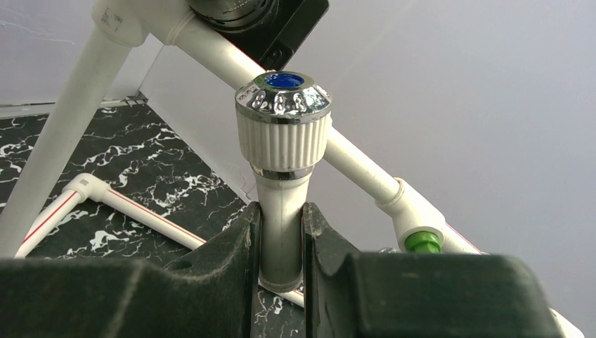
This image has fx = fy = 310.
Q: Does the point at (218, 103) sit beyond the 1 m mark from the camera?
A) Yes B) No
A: B
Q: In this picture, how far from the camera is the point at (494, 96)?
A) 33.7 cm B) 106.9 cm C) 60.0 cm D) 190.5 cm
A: C
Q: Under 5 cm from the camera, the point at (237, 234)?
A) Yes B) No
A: B
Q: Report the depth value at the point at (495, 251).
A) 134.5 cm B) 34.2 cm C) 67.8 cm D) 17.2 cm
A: C
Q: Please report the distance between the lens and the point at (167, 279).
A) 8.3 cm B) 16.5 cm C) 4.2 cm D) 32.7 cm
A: C
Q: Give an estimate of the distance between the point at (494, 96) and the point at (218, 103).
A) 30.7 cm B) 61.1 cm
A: B
